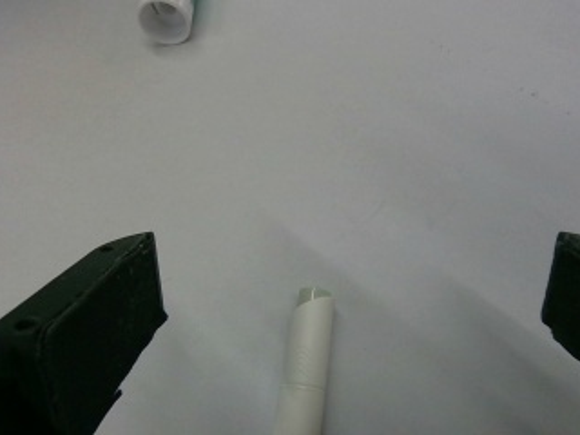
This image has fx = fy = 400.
Euclidean distance the white pen @ (310, 361) to the spot at (468, 89) (cm): 12.6
lens-to-spot at (256, 307) distance (cm): 13.1
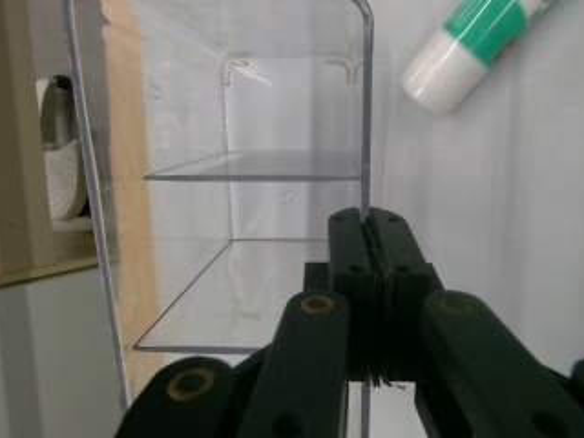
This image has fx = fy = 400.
Euclidean distance the spot at (62, 190) to the spot at (385, 154) (cm): 174.6
lens-to-spot at (385, 154) distance (cm): 19.4
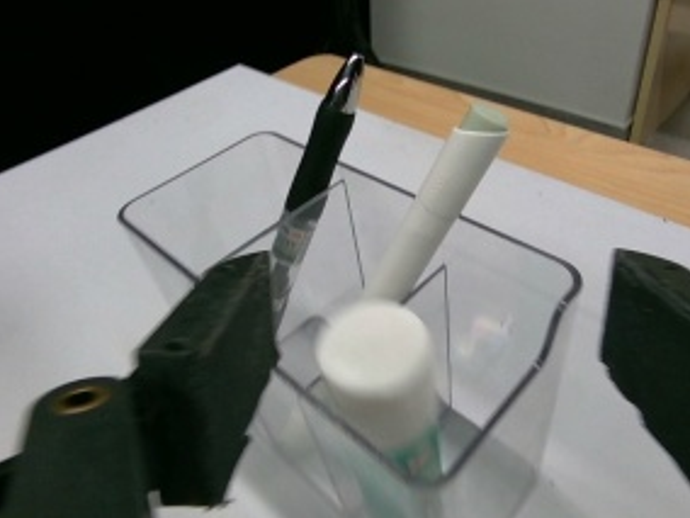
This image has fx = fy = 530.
Euclidean distance the white-capped tube @ (382, 363) to the black pen @ (312, 156) (cm): 7.0
lens-to-black pen @ (312, 156) distance (cm): 16.5
